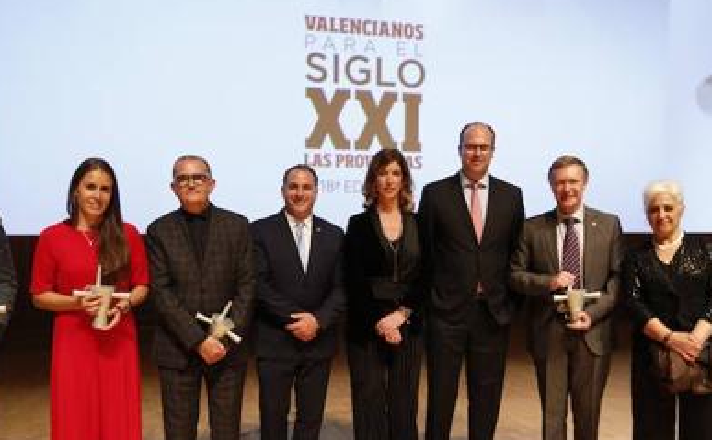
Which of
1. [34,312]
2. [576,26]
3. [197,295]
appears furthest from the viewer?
[34,312]

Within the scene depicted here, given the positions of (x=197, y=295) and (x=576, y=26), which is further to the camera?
(x=576, y=26)

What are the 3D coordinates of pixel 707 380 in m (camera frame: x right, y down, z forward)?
(1.32, 0.60, 2.79)

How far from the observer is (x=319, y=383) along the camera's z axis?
3247 mm

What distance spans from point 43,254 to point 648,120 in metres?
4.62

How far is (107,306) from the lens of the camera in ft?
8.19

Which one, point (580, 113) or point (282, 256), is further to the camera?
point (580, 113)

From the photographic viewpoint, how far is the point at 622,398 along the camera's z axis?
5.31 metres

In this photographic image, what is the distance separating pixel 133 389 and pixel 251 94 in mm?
2498

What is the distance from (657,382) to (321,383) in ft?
4.55

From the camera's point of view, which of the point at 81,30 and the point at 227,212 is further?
the point at 81,30

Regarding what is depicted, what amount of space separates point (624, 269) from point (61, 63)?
330cm

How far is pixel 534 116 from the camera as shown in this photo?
17.6 ft

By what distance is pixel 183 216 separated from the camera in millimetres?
2881

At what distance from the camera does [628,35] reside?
5.59 metres

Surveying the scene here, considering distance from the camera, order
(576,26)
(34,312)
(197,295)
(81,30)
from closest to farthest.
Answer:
(197,295) < (81,30) < (576,26) < (34,312)

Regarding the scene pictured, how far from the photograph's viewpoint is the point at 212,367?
291cm

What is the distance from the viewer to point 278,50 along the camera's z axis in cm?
480

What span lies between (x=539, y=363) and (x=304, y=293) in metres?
1.07

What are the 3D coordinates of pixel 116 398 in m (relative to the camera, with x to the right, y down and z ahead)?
(-0.87, 0.65, 2.68)

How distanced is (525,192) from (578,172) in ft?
7.37

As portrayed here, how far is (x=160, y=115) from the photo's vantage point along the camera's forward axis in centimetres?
460

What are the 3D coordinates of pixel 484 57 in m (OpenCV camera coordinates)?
(0.90, -1.13, 5.27)
